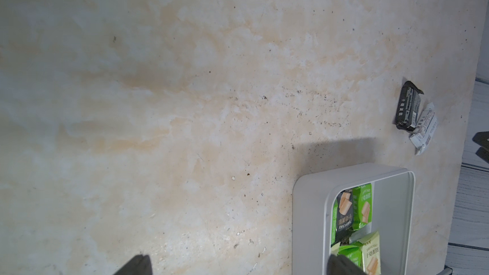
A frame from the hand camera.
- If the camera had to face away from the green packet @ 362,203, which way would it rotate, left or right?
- left
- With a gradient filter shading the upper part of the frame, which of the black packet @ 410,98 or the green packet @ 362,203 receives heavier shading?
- the black packet
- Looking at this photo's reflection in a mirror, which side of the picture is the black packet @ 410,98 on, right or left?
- left
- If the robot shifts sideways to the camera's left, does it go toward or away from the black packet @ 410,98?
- away from
